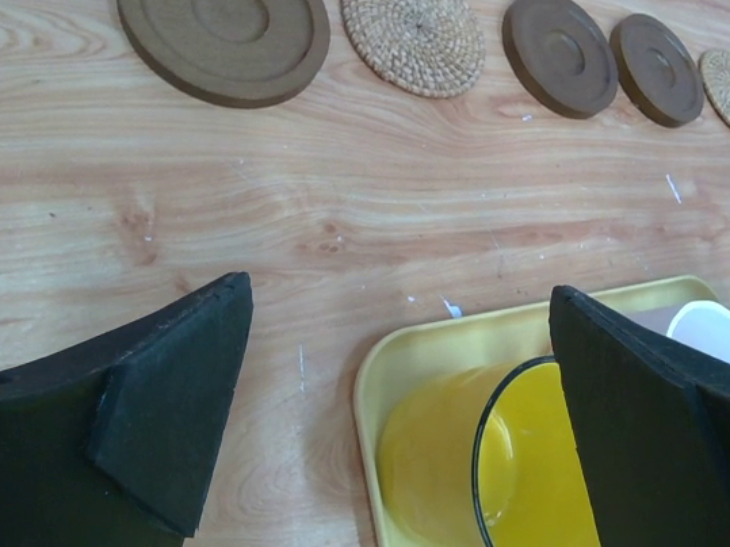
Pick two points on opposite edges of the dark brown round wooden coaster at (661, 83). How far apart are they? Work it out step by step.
Physical span ≈ 10.5 cm
Edge pixels: (624, 20), (688, 122)
Apparent span = sqrt((688 - 624)^2 + (122 - 20)^2) = 120 px
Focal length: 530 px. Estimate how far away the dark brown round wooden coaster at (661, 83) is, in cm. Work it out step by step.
Depth = focal length * physical span / apparent span = 530 * 10.5 / 120 = 46.4 cm
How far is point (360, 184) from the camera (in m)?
0.30
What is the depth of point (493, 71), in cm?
37.7
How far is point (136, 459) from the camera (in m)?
0.09
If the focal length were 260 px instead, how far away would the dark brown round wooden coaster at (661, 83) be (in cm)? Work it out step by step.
Depth = focal length * physical span / apparent span = 260 * 10.5 / 120 = 22.8 cm
